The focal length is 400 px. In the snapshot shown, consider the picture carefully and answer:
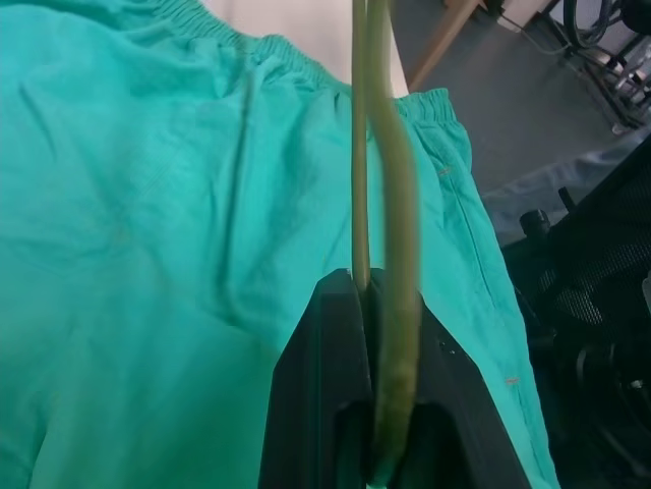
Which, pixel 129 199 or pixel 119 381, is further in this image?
pixel 129 199

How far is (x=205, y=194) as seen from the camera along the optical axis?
173 mm

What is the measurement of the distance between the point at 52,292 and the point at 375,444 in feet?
0.38

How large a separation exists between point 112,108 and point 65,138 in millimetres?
28

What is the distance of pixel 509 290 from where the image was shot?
0.750 feet

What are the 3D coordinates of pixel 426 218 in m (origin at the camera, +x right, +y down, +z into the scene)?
(0.057, -0.017, 0.230)

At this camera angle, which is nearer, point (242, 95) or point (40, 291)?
point (40, 291)

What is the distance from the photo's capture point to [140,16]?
20.9 cm

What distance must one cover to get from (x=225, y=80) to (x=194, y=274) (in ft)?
0.39

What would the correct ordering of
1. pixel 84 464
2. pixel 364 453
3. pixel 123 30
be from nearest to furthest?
pixel 364 453 → pixel 84 464 → pixel 123 30

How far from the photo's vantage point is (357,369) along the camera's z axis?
0.203ft

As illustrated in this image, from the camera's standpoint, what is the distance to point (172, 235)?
0.500 feet

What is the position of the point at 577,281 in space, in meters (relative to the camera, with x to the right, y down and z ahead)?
(0.392, 0.052, 0.622)

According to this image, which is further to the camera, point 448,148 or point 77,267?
point 448,148

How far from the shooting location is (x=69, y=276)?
0.425 feet

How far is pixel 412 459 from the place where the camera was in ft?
0.20

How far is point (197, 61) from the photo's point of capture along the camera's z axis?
0.20 m

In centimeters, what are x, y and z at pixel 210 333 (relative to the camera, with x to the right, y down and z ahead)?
(-4.0, 2.9, 13.7)

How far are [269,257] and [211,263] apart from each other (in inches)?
0.90

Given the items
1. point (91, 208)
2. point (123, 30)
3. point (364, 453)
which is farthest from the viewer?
point (123, 30)

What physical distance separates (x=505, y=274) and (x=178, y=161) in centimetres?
18.6

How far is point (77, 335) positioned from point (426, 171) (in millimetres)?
199

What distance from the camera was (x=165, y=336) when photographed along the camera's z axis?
130 mm
